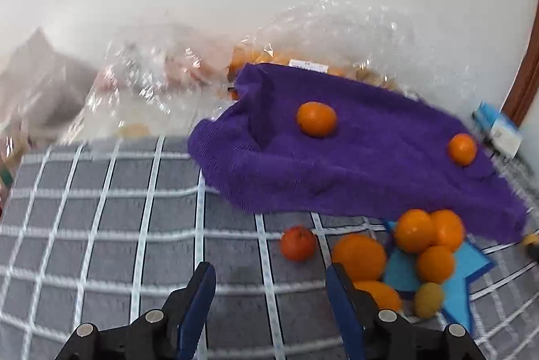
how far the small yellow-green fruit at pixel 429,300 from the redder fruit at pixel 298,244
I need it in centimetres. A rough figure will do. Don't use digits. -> ten centimetres
